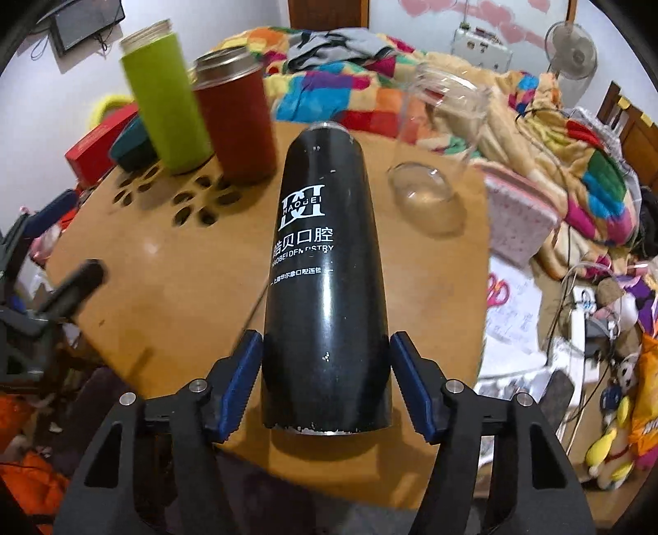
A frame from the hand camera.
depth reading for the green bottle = 19.2 centimeters.
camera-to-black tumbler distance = 9.4 centimeters.
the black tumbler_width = 5.7 centimeters.
